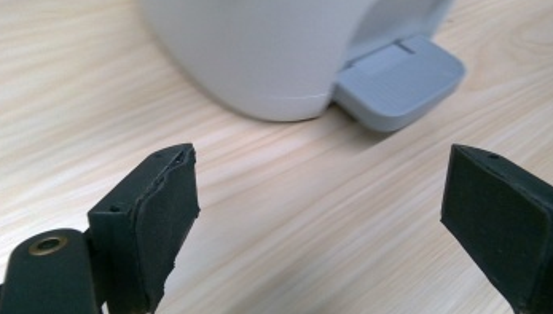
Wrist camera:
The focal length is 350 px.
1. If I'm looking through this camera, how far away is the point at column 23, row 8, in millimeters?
219 mm
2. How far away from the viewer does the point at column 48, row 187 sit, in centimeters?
15.2 cm
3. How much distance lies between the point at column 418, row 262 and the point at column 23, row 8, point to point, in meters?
0.269 m
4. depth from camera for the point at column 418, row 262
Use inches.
5.8 in
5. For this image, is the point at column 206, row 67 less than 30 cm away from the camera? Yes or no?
yes
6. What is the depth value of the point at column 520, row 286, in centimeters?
6.9 cm
